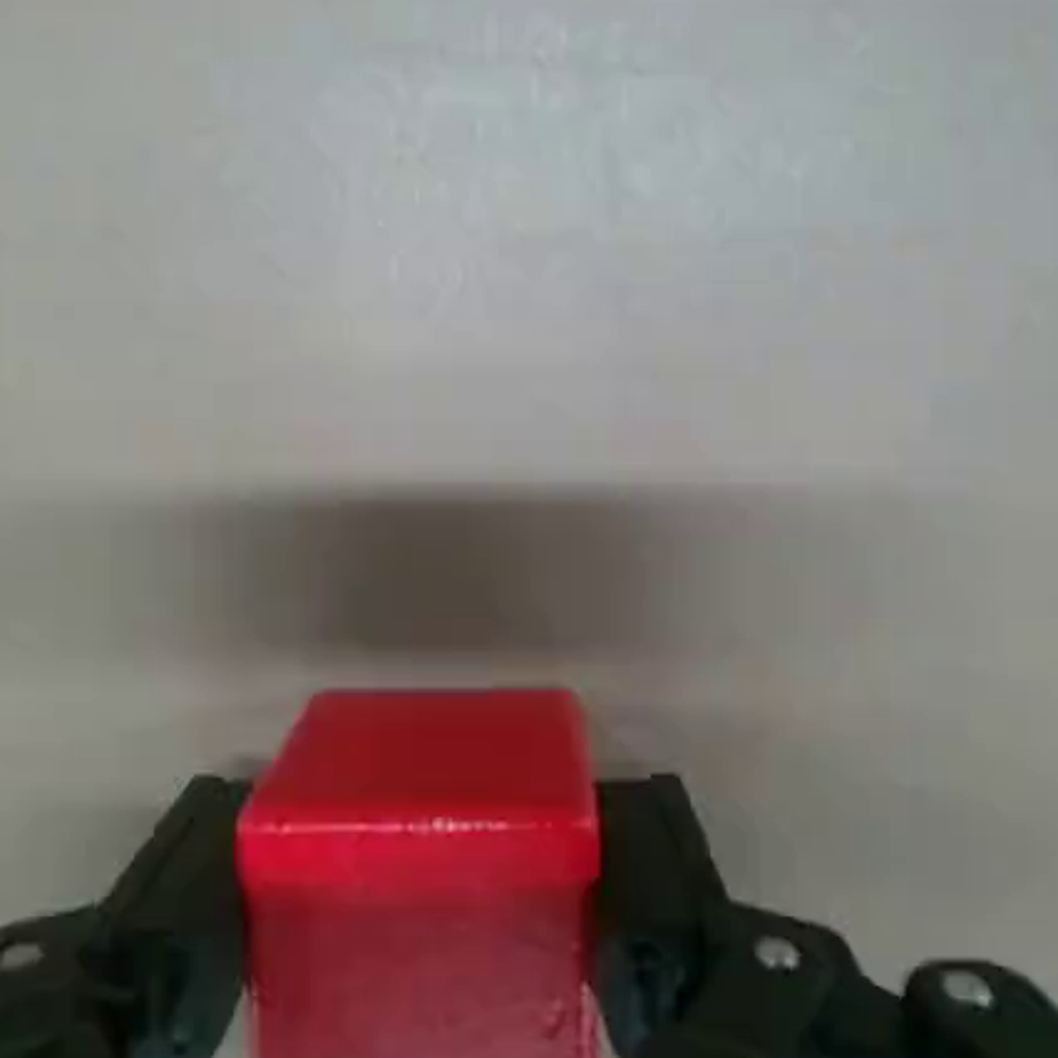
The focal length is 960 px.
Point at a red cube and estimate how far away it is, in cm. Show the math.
Pixel: (418, 833)
Edges: (247, 892), (587, 892)
Apparent size = 587 - 247 = 340 px
Physical size ≈ 4.1 cm
Depth = focal length · physical size / apparent size = 960 · 4.1 / 340 = 11.6 cm
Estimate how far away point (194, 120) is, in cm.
15.8
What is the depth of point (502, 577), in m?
0.167
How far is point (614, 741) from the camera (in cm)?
17.1
